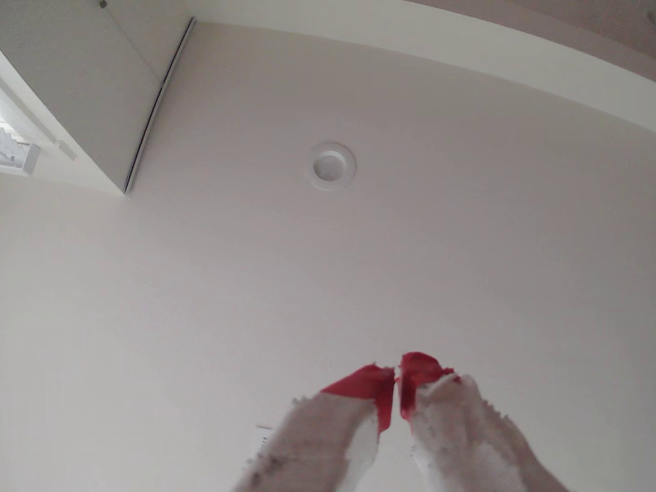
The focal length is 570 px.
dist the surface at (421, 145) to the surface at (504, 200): 1.0 feet.
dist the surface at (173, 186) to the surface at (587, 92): 4.6 feet.
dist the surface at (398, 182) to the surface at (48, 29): 3.6 feet.
